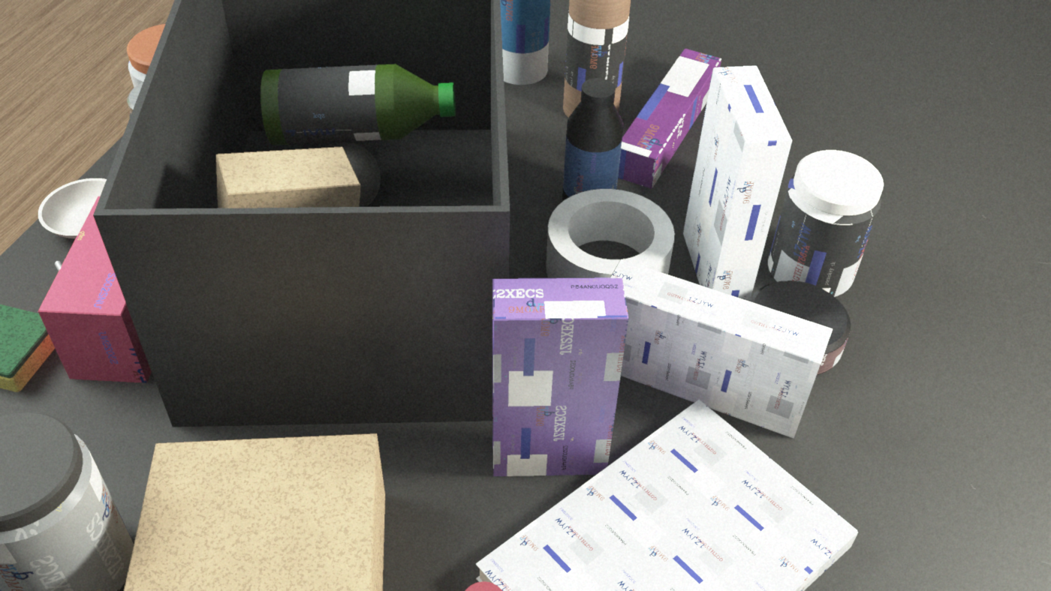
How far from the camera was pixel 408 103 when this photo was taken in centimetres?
90.7

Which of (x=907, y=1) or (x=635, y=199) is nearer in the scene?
(x=635, y=199)

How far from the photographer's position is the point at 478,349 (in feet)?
2.44

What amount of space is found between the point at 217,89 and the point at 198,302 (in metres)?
0.30

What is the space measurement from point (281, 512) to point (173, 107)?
0.34 m

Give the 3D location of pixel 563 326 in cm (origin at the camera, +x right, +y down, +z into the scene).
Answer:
(2.4, 2.0, 65.1)

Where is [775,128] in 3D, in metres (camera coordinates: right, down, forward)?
(0.189, -0.127, 0.775)

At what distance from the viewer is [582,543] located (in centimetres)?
70.9

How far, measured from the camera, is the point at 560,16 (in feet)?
4.03

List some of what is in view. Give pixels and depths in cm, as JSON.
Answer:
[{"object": "bottle", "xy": [348, 103], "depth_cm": 89.9}]

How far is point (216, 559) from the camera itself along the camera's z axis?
632 mm

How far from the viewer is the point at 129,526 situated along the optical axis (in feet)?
2.41

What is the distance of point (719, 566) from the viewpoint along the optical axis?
2.294 ft

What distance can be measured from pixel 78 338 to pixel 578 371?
15.53 inches

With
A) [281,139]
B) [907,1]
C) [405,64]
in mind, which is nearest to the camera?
[281,139]

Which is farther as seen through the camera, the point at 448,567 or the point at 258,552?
the point at 448,567

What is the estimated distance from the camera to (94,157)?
2.40 meters

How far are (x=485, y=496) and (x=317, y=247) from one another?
0.23 metres
